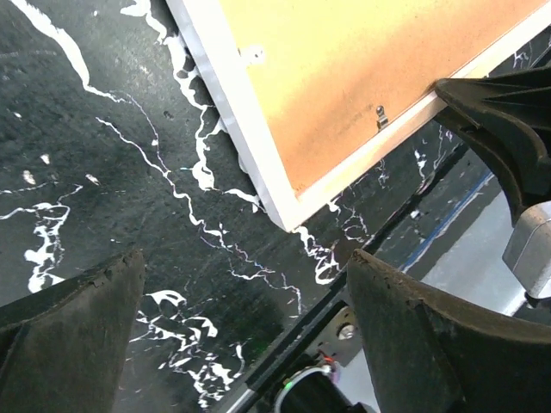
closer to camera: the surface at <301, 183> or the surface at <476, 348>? The surface at <476, 348>
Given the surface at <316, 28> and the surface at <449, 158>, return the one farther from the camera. The surface at <449, 158>
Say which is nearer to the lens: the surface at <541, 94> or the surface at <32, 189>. The surface at <32, 189>
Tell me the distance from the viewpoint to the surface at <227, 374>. 32.7 cm
